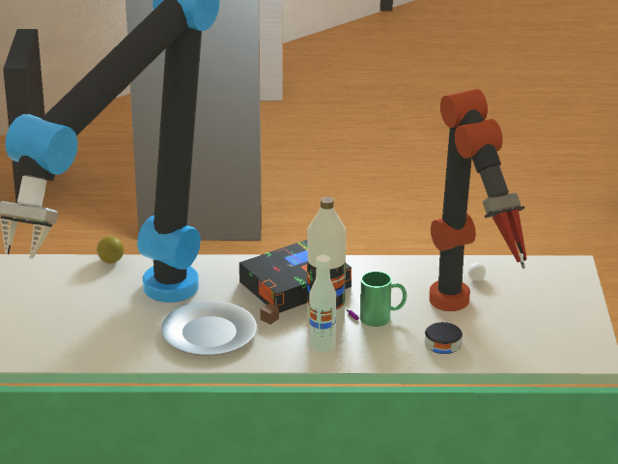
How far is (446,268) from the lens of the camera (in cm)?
396.0

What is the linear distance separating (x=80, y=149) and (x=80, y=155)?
0.044 metres

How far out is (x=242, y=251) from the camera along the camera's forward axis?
546.0cm

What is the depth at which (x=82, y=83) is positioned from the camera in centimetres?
360.2

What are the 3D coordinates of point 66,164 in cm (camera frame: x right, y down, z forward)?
(-50.6, -14.0, 355.0)

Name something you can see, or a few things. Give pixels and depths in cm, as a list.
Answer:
- bottle (328,245): 383.2 cm
- ball (477,272): 408.4 cm

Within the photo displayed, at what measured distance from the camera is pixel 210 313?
397.4cm

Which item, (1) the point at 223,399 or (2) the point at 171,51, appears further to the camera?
(2) the point at 171,51

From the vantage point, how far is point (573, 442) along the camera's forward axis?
347.7 cm

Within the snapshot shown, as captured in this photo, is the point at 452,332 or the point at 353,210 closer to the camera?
the point at 452,332

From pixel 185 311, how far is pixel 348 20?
127.82 inches

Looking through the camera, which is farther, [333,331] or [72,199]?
[72,199]

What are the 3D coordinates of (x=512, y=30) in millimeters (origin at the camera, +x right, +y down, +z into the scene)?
(830, -822, 6947)

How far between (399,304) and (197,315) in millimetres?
471

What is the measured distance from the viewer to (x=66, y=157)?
11.622 feet

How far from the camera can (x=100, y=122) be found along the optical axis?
623.2 cm

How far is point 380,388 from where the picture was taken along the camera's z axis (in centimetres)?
342.4

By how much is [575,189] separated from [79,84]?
262.0 cm
